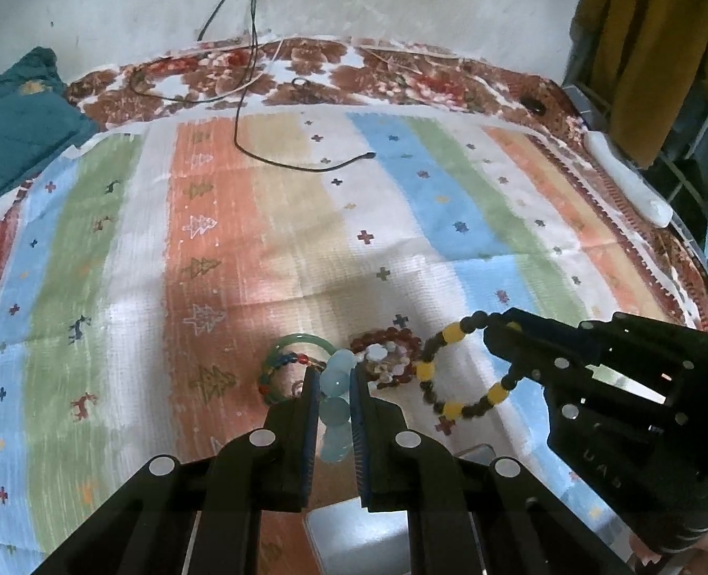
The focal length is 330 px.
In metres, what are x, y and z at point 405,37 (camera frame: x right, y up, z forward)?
(0.168, 0.758, 0.758)

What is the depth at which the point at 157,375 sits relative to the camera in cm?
23.9

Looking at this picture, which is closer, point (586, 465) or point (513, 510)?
point (513, 510)

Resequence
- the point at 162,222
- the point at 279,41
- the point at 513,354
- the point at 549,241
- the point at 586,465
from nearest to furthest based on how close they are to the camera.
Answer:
the point at 586,465, the point at 513,354, the point at 162,222, the point at 549,241, the point at 279,41

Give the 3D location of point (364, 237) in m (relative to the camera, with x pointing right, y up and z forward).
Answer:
(0.013, 0.058, 0.379)

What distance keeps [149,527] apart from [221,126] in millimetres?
577

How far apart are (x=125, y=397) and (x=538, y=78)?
4.486 ft

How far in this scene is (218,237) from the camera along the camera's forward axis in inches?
13.47

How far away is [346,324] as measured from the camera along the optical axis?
0.313 metres

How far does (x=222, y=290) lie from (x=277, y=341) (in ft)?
0.257

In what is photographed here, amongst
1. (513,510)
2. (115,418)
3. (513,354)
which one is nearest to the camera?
(513,510)

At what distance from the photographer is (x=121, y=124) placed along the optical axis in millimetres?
458

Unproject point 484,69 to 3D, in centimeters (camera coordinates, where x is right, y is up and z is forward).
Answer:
(44.7, 73.0, 84.2)

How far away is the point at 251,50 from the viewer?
64.4cm

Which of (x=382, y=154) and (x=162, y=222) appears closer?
(x=162, y=222)

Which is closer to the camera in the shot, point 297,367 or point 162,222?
point 297,367

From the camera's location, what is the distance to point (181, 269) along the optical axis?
0.308m

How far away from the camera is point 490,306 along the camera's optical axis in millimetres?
354

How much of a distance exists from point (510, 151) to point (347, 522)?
0.751 metres

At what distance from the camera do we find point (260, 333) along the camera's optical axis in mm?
289

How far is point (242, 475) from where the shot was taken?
6.0cm

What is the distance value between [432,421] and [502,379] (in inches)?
5.33

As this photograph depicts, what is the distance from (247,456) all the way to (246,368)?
21.2cm
